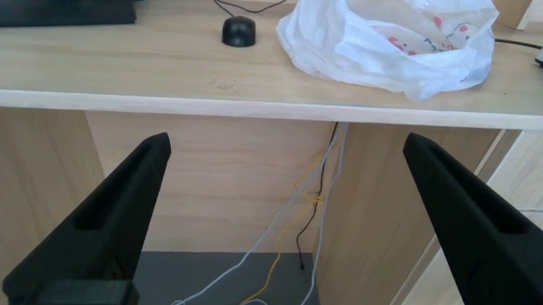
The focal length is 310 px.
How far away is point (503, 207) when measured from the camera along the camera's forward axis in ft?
0.298

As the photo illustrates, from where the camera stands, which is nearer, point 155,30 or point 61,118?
point 155,30

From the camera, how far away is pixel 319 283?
108.6 centimetres

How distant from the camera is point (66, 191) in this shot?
0.727 meters

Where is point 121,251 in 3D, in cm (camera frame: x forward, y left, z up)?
(8.3, 4.2, -2.8)

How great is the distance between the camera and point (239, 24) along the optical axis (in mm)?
432

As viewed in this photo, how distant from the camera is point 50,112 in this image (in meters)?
0.657

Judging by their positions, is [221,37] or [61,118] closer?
[221,37]

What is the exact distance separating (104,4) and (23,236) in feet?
1.618

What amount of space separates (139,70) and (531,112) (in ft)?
1.458

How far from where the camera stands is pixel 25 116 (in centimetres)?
58.3

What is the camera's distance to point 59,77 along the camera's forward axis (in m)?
0.331

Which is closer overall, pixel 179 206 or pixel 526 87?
pixel 526 87

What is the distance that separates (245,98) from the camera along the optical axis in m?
0.317

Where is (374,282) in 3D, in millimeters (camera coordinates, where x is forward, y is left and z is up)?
(671, -224, -286)

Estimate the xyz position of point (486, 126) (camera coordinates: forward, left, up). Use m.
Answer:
(0.338, -0.236, 0.029)

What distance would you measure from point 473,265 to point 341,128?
755mm

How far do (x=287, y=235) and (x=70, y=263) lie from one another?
1.090 m

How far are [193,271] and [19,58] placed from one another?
3.039 feet

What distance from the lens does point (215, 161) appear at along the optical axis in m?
0.909

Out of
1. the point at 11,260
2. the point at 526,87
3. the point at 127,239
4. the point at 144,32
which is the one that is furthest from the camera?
the point at 11,260

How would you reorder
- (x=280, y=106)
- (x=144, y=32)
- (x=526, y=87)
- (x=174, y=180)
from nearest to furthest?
1. (x=280, y=106)
2. (x=526, y=87)
3. (x=144, y=32)
4. (x=174, y=180)

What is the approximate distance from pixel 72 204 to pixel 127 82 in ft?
1.931
